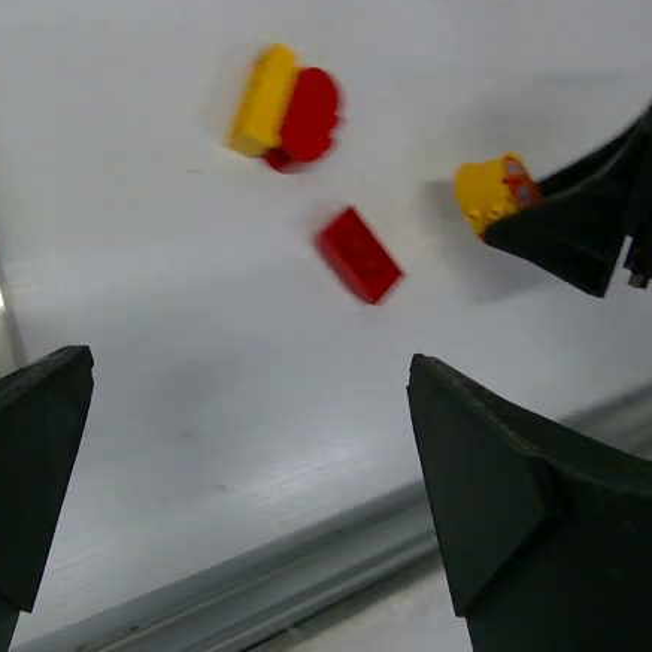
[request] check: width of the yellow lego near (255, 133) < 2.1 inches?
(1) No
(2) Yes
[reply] 2
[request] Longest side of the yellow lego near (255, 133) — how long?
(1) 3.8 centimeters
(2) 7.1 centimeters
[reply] 2
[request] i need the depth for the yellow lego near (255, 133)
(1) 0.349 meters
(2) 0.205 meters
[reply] 1
